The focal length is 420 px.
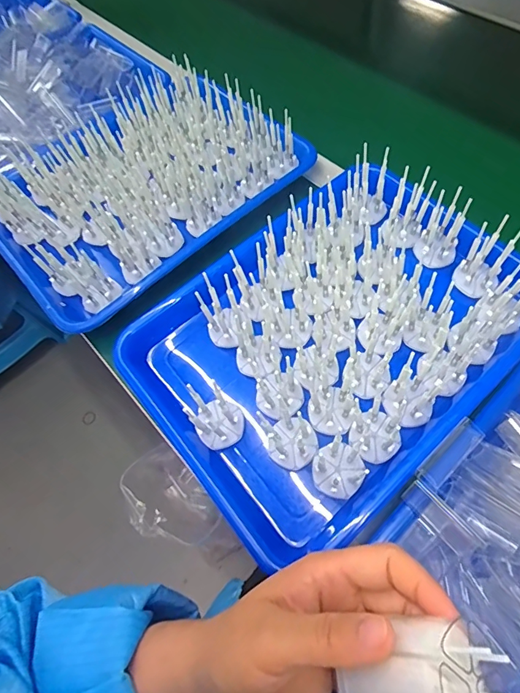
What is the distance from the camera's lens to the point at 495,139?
3.827 ft

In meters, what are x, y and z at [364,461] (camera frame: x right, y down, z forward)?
(0.081, 0.086, 0.325)

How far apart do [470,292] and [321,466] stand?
0.668ft

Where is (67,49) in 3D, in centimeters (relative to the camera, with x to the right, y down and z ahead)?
(-28.7, -44.7, 61.5)

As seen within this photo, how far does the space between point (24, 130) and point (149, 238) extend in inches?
10.95

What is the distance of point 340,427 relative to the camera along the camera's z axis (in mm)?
337

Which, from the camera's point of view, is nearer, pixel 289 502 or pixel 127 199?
pixel 289 502

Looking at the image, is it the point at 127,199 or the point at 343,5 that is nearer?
the point at 127,199

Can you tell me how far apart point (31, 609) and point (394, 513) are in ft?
0.85

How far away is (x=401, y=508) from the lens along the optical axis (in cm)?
29.7

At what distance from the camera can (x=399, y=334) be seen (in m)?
0.36

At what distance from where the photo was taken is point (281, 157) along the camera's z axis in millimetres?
462

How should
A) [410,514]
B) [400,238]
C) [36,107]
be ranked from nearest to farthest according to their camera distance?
1. [410,514]
2. [400,238]
3. [36,107]

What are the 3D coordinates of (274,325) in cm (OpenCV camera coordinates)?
(1.4, -2.0, 37.2)

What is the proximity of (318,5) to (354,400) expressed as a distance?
1.42 meters

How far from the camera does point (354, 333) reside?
1.207ft

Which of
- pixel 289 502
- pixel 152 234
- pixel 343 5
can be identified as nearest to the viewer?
pixel 289 502

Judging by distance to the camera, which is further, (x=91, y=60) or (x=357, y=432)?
(x=91, y=60)

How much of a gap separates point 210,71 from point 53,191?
0.731ft

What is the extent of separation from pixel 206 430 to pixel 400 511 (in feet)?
0.50

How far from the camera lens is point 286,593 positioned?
22.1 centimetres

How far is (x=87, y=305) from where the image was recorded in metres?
0.42

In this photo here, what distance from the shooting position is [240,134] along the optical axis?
19.02 inches
